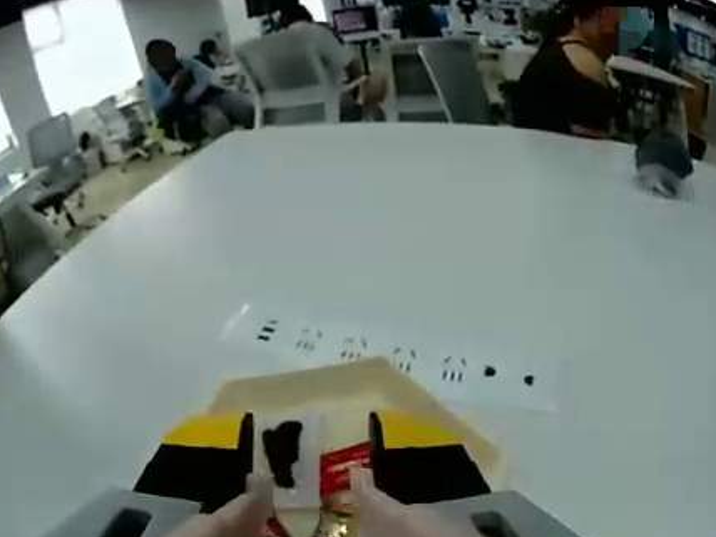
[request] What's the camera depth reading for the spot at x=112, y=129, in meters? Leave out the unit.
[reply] 3.21
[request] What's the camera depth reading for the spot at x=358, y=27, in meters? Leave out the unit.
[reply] 2.12
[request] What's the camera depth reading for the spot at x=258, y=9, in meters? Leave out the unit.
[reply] 2.80
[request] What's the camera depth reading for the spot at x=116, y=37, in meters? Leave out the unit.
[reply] 3.36
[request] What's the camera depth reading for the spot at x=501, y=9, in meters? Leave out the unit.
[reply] 4.13
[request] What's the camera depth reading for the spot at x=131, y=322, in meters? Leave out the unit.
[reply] 0.34
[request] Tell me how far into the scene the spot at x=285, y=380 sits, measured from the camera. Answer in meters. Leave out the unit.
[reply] 0.24
